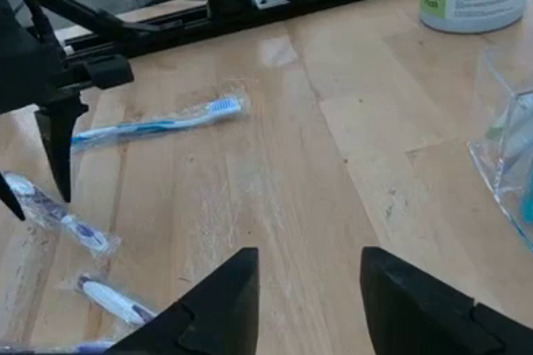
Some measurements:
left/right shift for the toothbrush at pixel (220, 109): Left by 55 millimetres
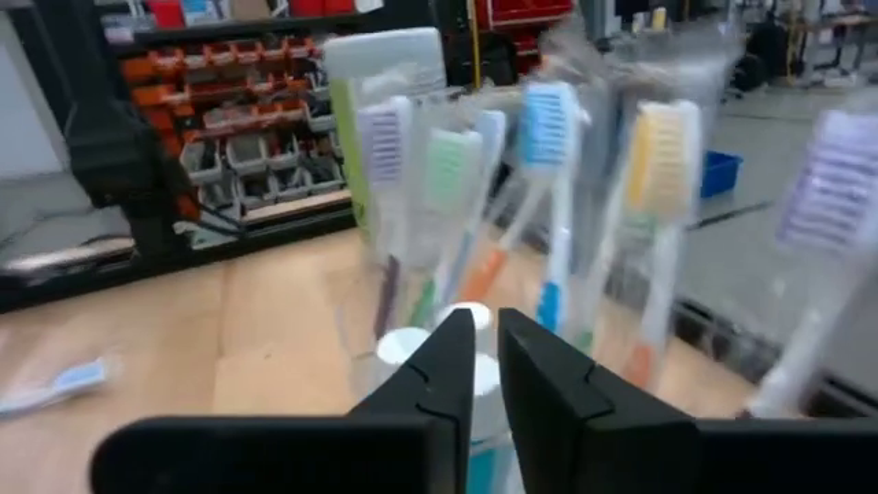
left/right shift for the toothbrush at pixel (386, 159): Left by 58 millimetres
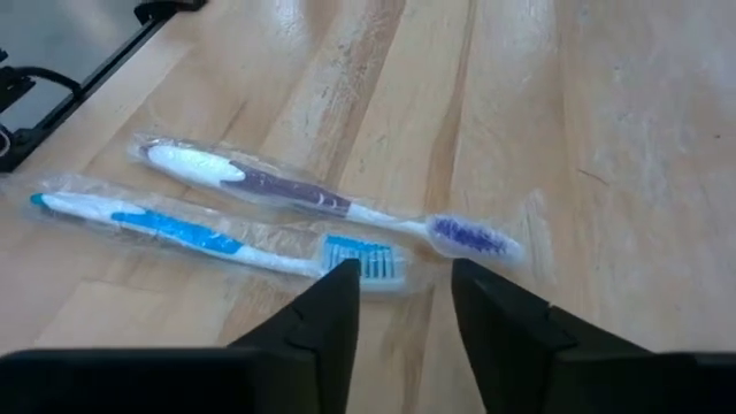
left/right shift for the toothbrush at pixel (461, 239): Right by 20 millimetres
